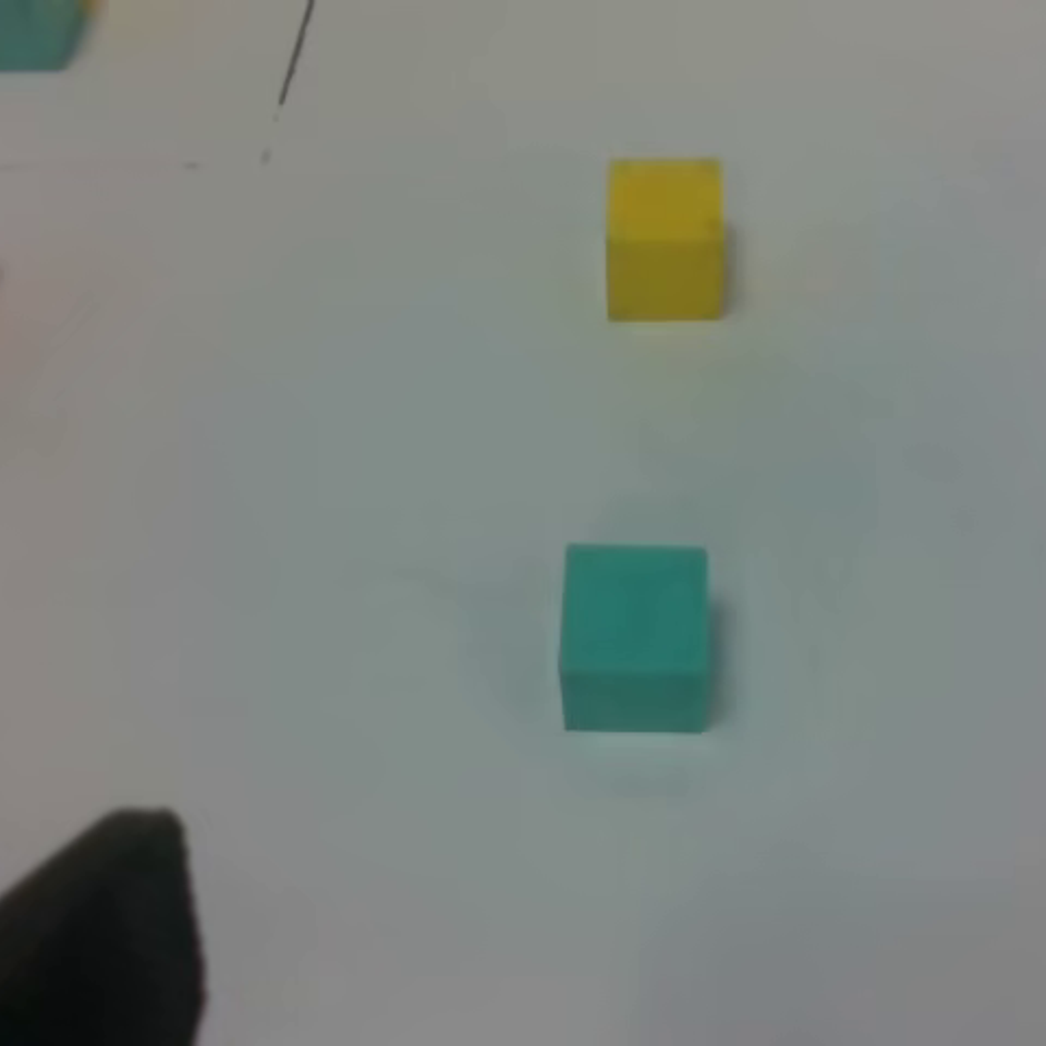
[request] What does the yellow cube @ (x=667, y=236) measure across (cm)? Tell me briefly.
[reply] That'd be about 3.9 centimetres.
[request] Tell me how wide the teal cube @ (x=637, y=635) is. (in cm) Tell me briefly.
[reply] I'd estimate 4.1 centimetres.
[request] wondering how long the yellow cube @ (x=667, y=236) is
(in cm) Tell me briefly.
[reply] That's around 5.5 centimetres.
